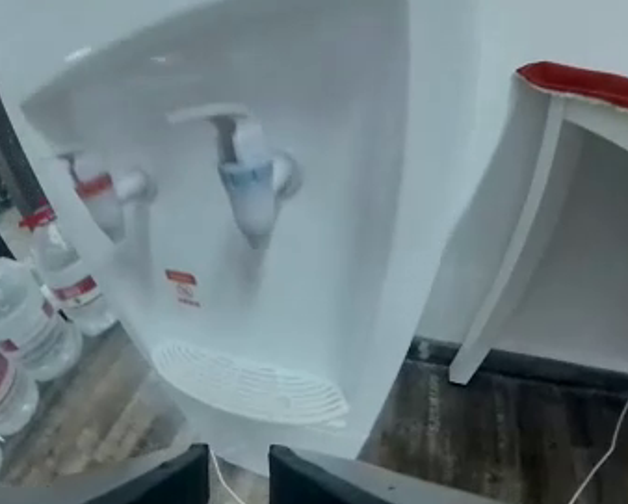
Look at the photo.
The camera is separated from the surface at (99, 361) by 75 cm.
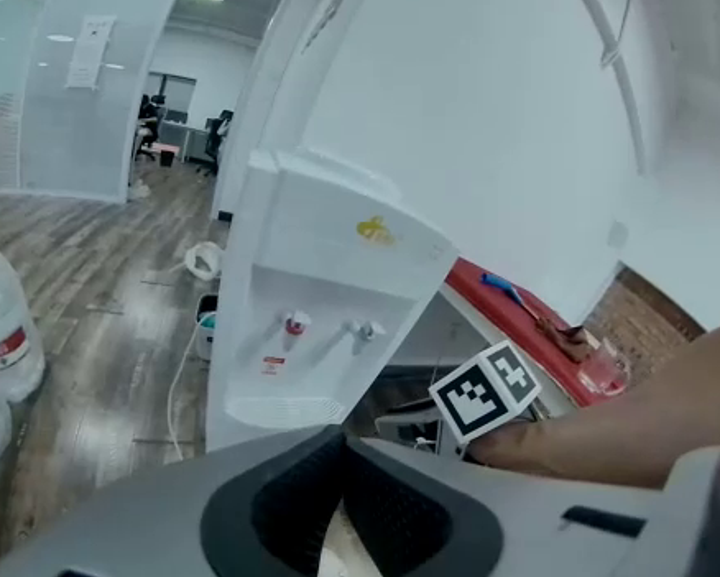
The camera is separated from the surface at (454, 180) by 79 cm.
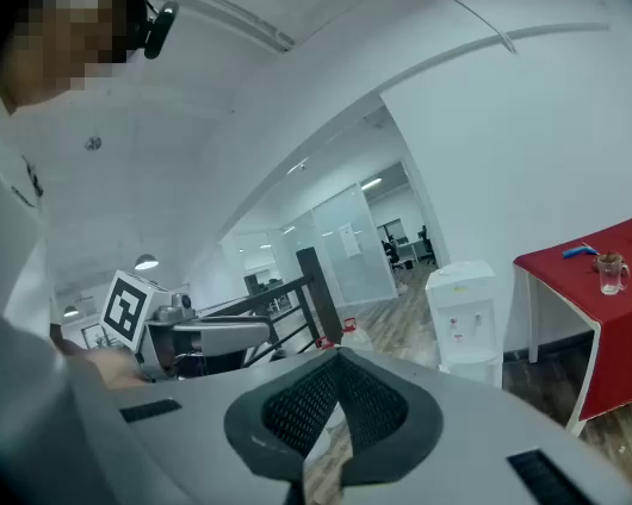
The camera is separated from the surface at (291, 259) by 451 cm.
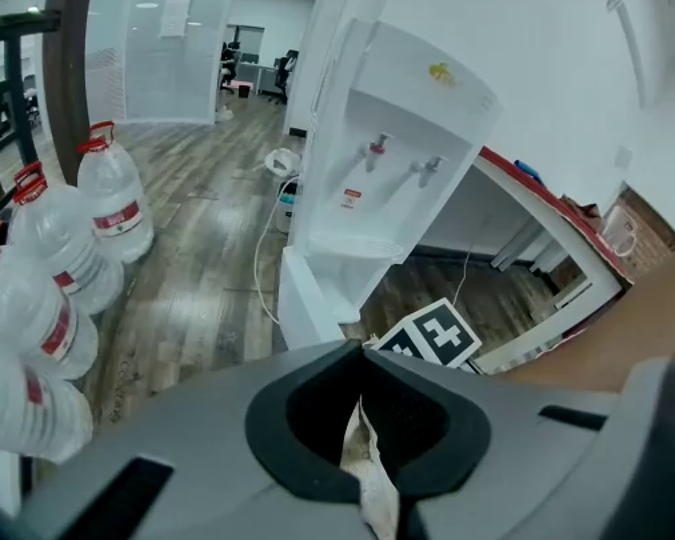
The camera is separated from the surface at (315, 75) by 162 cm.
